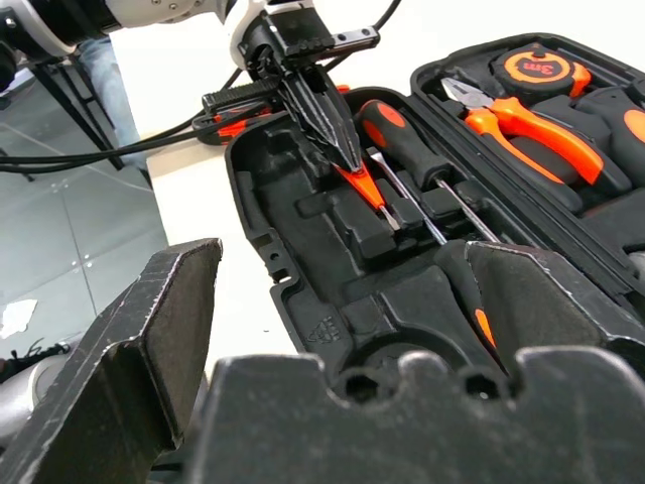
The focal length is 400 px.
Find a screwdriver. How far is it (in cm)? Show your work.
Pixel: (386, 126)
Opposite edges: (419, 186), (445, 159)
Apparent size = sqrt((445 - 419)**2 + (186 - 159)**2) = 37 px
Physical size ~ 2.4 cm
Distance from the camera = focal length * physical size / apparent size = 400 * 2.4 / 37 = 25.9 cm
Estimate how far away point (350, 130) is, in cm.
25.3
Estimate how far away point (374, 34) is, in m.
0.275
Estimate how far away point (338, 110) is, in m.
0.254
